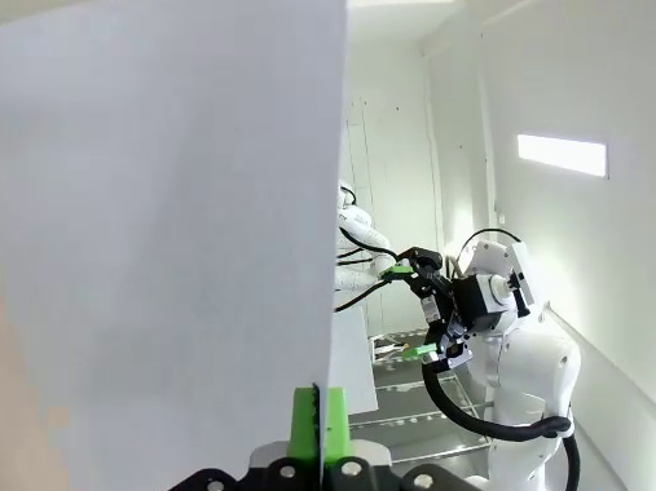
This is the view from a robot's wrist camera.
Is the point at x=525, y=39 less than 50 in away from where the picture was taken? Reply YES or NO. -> NO
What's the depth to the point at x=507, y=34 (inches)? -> 112.8 in
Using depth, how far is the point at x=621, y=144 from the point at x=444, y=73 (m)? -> 2.481 m
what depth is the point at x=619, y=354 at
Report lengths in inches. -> 88.9 in
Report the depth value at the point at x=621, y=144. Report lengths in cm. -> 200.6 cm
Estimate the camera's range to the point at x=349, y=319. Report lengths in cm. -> 241.2 cm
